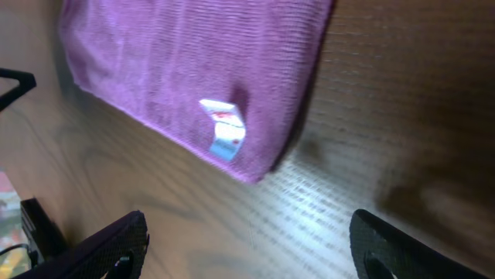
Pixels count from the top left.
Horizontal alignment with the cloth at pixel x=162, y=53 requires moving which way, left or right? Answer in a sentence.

With respect to the fingers, the cloth is located on the left.

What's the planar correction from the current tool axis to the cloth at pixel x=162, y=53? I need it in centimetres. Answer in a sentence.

The in-plane displacement from the gripper axis to the cloth at pixel x=162, y=53 amounts to 5.6 cm left and 5.3 cm up.

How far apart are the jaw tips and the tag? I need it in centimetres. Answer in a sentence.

From the fingertips, the distance to the tag comes to 6.3 cm.

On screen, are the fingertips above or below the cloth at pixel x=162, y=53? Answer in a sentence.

In the frame, the fingertips are below the cloth at pixel x=162, y=53.

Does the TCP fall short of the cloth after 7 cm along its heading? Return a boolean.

True

